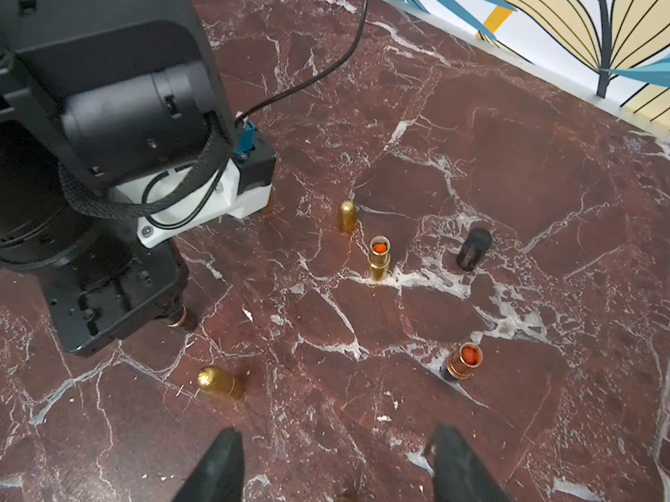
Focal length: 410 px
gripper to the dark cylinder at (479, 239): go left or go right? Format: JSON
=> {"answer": "right"}
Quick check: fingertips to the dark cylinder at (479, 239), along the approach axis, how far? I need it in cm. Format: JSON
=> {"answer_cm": 24.0}
